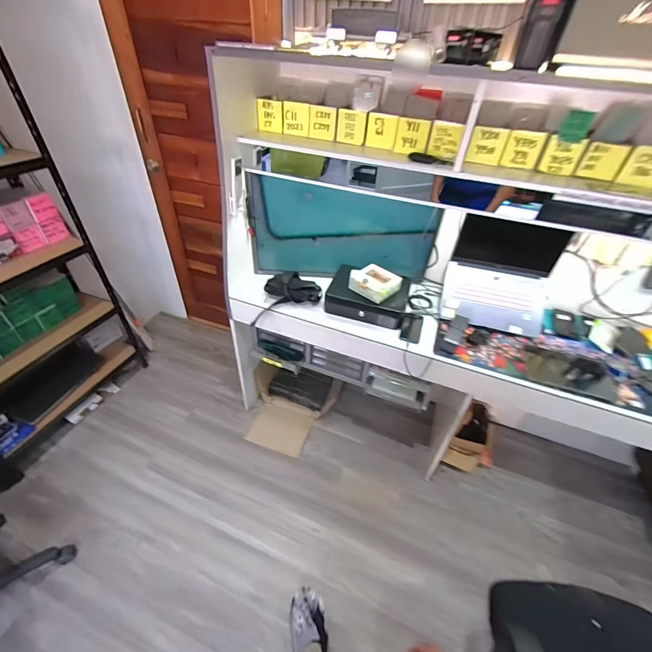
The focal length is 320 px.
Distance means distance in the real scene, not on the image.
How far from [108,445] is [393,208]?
1.646 m

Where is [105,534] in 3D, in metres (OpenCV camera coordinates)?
(-0.853, 0.808, 1.251)

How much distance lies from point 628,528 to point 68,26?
10.123ft

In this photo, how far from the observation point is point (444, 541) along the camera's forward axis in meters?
1.375

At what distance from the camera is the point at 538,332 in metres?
1.150

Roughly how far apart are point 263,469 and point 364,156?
4.554 feet

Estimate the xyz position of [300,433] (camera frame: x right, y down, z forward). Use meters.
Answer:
(-0.131, 0.544, 1.636)

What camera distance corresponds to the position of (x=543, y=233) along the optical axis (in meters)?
1.147

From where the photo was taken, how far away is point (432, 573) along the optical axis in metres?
1.273

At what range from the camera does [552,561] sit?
4.420ft

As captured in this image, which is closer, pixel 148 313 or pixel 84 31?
pixel 84 31

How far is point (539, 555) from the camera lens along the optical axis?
1.336 metres

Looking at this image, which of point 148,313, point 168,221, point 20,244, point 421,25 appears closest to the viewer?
point 421,25

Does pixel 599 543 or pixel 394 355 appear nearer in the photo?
pixel 394 355

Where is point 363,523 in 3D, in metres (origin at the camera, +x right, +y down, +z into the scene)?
(0.162, 0.857, 1.401)

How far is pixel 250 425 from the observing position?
1676mm

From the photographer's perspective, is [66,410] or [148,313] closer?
[66,410]

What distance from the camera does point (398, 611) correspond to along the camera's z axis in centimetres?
117.2

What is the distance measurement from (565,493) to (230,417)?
1.640m

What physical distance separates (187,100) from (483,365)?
1623 mm

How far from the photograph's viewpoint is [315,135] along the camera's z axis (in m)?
1.064

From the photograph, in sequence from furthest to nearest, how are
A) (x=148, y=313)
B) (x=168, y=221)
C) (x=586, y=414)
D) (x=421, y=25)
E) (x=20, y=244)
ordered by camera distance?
(x=148, y=313)
(x=168, y=221)
(x=586, y=414)
(x=20, y=244)
(x=421, y=25)

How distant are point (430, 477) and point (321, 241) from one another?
3.775 ft
